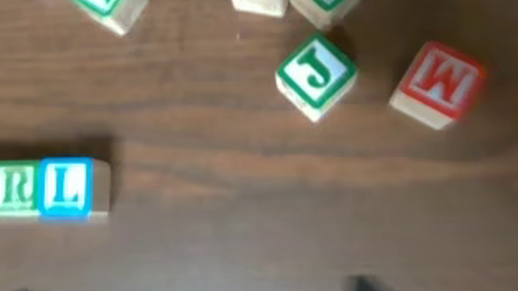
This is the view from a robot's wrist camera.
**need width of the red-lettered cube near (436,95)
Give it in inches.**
1.3

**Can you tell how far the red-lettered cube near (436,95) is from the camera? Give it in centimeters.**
25.3

